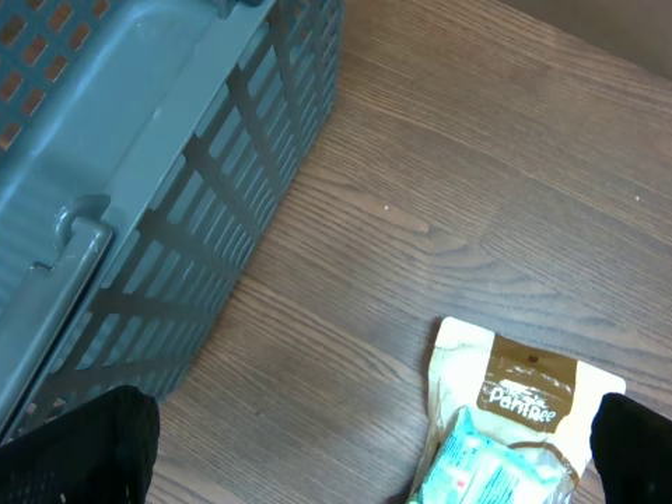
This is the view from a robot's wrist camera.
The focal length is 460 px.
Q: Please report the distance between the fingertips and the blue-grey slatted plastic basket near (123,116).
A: 43.7 cm
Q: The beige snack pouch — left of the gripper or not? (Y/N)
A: N
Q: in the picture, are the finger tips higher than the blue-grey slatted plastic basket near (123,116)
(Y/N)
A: N
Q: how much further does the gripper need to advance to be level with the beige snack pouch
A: 20.1 cm
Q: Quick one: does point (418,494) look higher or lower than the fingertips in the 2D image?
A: lower
